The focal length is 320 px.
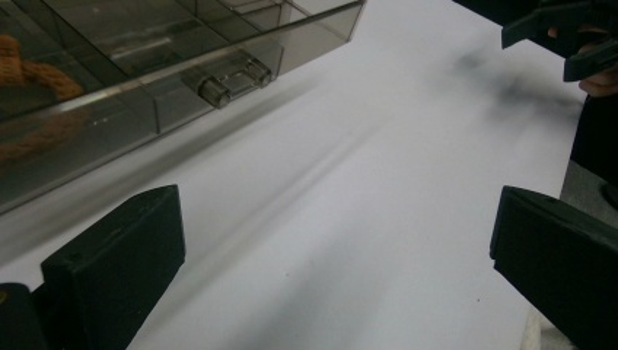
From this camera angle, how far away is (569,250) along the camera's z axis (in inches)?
2.61

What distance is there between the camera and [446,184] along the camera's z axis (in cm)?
25.9

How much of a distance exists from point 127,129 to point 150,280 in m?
0.063

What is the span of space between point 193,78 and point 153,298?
0.267 ft

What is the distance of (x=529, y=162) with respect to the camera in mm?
308

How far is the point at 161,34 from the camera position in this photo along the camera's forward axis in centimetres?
17.1

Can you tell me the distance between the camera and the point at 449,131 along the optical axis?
30.6 cm

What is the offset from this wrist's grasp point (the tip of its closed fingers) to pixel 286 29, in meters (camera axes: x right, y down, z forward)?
(-0.020, -0.076, 0.035)

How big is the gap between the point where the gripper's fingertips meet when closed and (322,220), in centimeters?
9.7

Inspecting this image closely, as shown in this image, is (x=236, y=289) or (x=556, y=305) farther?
(x=236, y=289)

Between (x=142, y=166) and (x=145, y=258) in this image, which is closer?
(x=145, y=258)

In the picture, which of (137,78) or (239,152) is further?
(239,152)

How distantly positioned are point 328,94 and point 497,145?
0.176m

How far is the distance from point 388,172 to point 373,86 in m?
0.112

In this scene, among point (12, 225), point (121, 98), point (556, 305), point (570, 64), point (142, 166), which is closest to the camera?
point (556, 305)

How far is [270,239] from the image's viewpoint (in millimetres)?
191

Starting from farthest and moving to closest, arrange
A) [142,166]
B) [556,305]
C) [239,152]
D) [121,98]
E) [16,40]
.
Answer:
[239,152] > [142,166] > [16,40] > [121,98] > [556,305]

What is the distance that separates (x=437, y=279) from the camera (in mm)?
202

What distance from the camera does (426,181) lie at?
0.255m

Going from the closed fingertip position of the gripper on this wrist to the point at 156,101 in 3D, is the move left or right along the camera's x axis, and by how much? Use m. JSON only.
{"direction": "left", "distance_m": 0.065}

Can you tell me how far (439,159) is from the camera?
0.908 feet

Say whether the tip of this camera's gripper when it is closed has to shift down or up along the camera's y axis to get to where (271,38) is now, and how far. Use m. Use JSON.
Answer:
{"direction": "up", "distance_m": 0.070}

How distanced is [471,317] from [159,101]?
0.678 feet

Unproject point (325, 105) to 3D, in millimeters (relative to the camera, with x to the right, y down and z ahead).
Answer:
(15, -62, 283)

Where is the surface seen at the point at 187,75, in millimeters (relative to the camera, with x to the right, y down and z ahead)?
(-45, -37, 118)

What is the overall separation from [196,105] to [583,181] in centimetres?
179.9

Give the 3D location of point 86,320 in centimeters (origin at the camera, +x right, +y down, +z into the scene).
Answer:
(-3.9, 2.5, 5.4)
